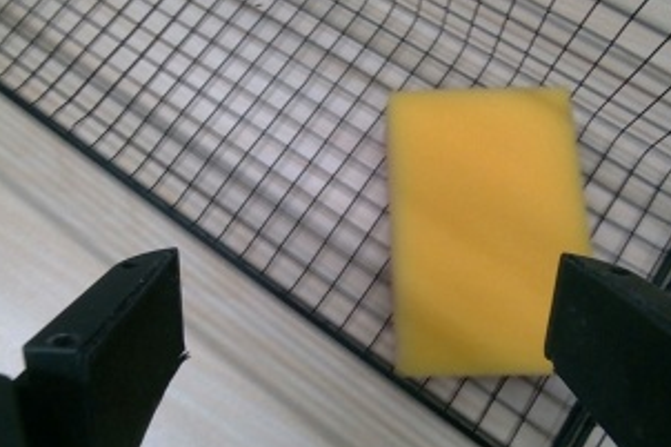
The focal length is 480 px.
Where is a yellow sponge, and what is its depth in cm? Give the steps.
Position in the image: (485, 230)
Edges: (484, 90), (495, 376)
Apparent size = sqrt((495 - 484)^2 + (376 - 90)^2) = 286 px
True size ≈ 10.7 cm
Distance from the camera = focal length * true size / apparent size = 480 * 10.7 / 286 = 18.0 cm
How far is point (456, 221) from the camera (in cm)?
17.6
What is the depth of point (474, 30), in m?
0.229
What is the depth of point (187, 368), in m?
0.201
